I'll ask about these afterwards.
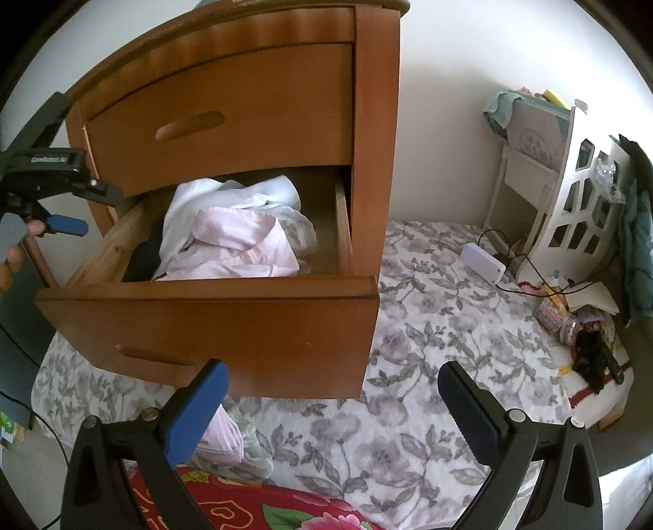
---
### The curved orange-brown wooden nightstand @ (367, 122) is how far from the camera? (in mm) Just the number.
221

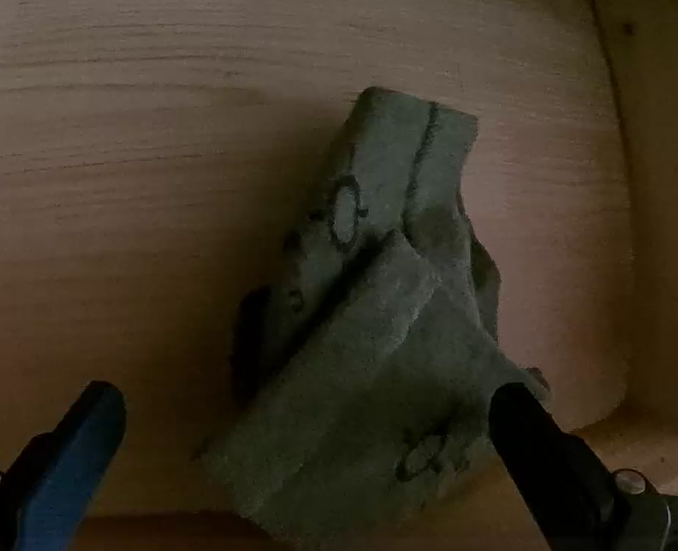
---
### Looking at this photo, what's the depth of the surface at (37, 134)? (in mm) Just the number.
116

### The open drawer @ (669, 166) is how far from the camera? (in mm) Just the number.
164

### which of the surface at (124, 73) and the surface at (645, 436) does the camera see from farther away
surface at (645, 436)

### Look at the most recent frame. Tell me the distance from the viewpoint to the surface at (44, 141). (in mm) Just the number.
117

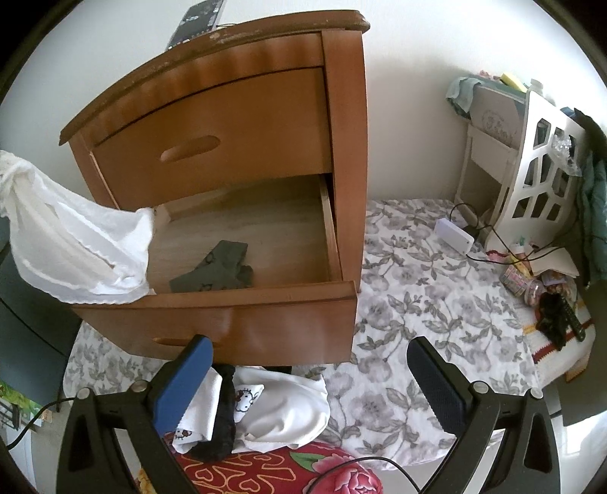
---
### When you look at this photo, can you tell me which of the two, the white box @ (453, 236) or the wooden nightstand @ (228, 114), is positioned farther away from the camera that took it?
white box

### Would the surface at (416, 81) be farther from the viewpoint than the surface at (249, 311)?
Yes.

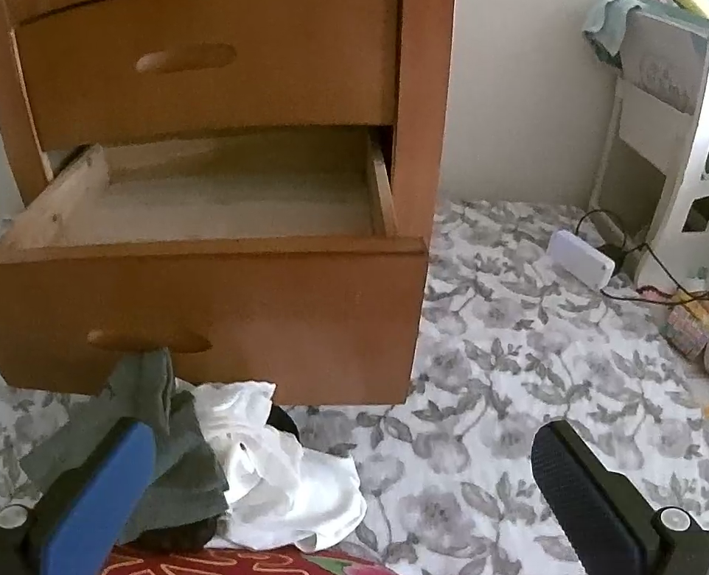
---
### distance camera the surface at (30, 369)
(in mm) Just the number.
319

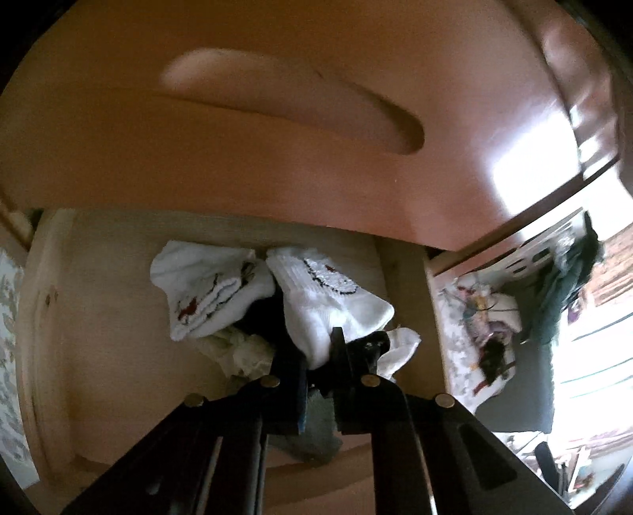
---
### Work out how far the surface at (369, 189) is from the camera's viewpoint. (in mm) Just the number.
114

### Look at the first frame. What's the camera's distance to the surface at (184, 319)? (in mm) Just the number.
141

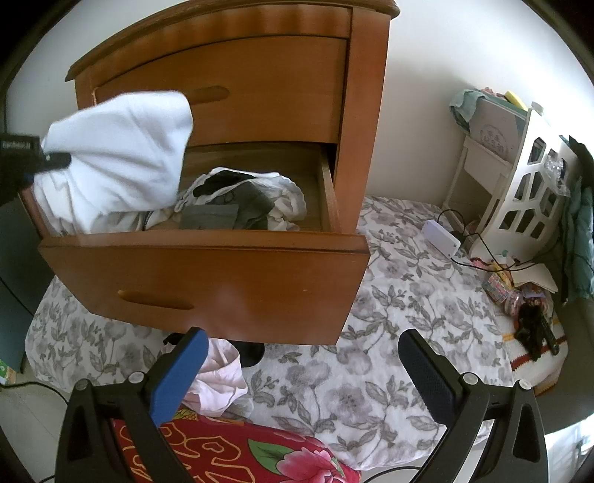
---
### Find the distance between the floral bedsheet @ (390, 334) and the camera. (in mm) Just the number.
377

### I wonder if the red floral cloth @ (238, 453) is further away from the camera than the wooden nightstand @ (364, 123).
No.

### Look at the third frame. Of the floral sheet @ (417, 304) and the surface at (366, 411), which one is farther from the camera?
floral sheet @ (417, 304)

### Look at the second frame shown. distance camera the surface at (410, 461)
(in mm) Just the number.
116

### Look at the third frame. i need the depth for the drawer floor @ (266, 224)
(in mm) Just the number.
402

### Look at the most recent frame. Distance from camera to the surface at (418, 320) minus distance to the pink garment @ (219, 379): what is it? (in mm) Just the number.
141

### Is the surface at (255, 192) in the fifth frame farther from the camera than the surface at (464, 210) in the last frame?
No.

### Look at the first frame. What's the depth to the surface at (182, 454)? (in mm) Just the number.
60

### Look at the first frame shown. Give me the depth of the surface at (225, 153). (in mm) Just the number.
247

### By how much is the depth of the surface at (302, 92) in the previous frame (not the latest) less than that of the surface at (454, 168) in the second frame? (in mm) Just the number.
65

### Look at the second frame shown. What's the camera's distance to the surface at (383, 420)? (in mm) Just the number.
111

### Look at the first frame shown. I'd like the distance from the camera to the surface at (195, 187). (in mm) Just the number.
265

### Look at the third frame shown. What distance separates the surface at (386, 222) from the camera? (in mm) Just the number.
626

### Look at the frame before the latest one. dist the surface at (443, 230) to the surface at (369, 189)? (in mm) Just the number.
82

